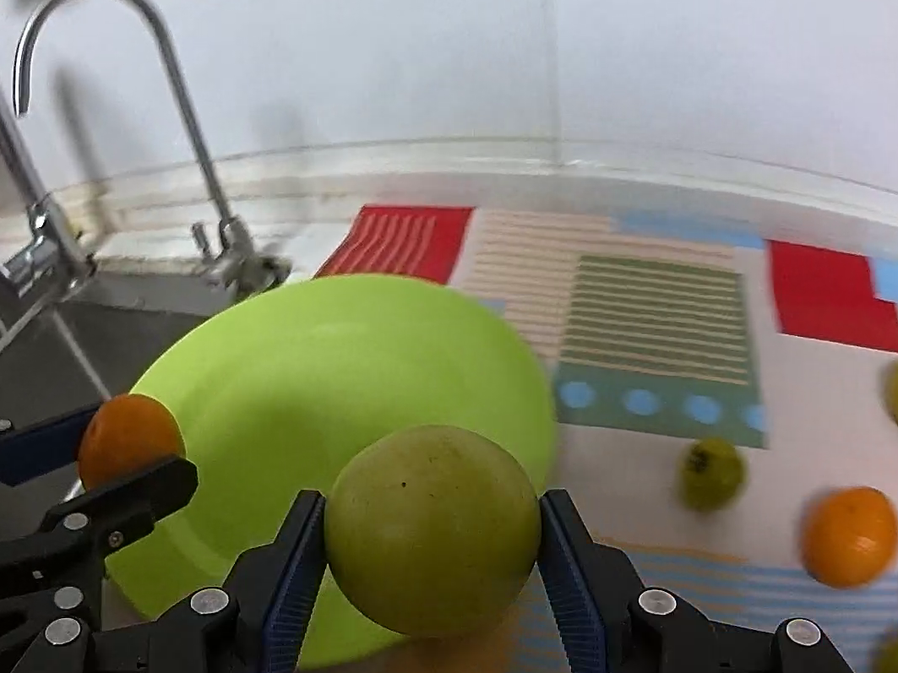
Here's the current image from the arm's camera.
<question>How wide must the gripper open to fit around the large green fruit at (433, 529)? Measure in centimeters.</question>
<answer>4.4 centimeters</answer>
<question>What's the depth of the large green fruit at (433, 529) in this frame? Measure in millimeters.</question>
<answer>93 millimeters</answer>
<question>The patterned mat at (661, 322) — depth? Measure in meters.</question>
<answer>0.272 meters</answer>
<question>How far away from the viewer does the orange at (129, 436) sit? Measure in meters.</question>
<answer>0.152 meters</answer>
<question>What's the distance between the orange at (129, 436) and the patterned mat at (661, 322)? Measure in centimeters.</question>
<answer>26.4 centimeters</answer>
